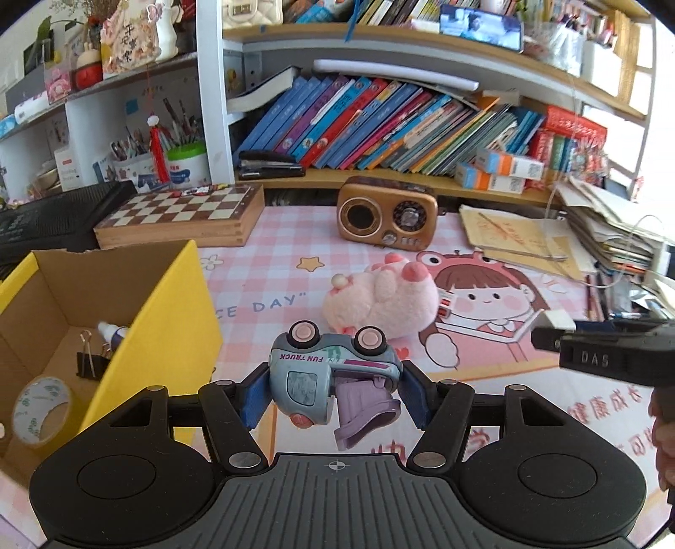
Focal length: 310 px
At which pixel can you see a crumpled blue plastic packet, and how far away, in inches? crumpled blue plastic packet not found
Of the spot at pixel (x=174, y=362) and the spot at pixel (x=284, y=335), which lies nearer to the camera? the spot at pixel (x=284, y=335)
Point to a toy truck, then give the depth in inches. (x=330, y=371), 5 inches
